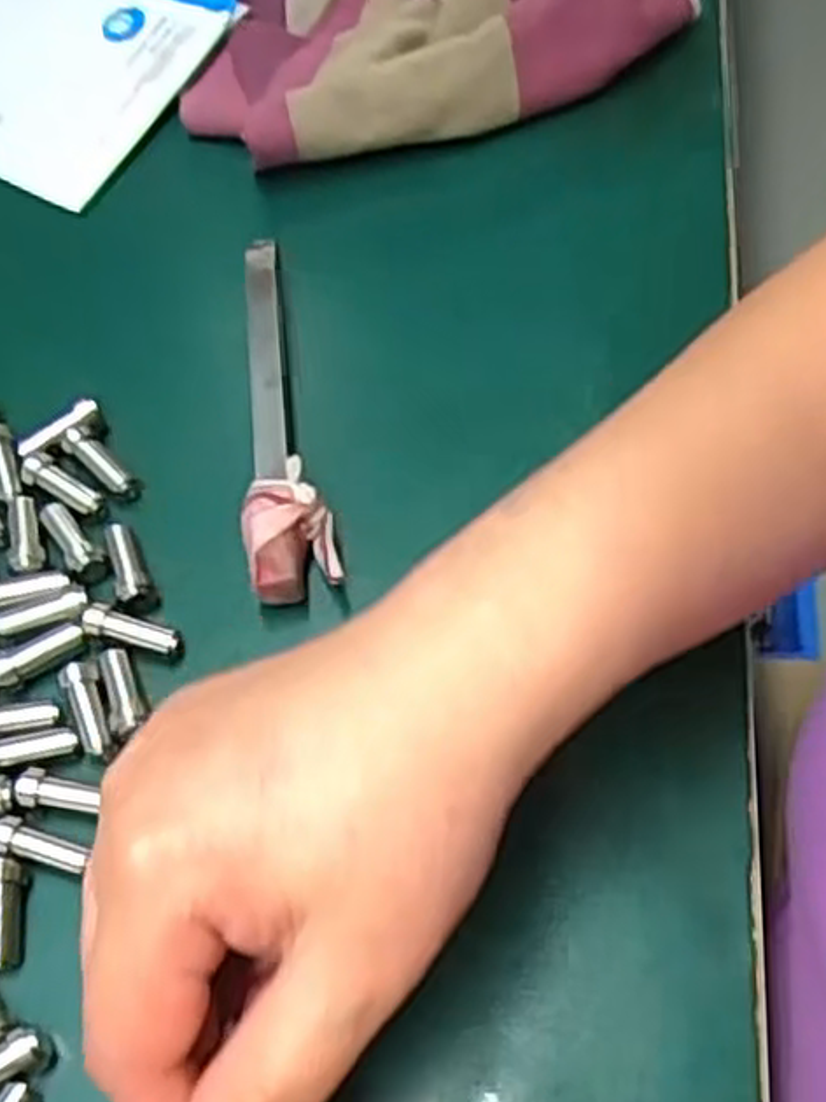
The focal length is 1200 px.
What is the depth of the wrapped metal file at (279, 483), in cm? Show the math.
Edge pixels: (260, 241), (331, 587)
Actual span ≈ 10.6 cm
Span in the image = √((331 - 260)² + (587 - 241)²) = 353 px
Depth = focal length × actual span / span in the image = 1200 × 10.6 / 353 = 36.0 cm
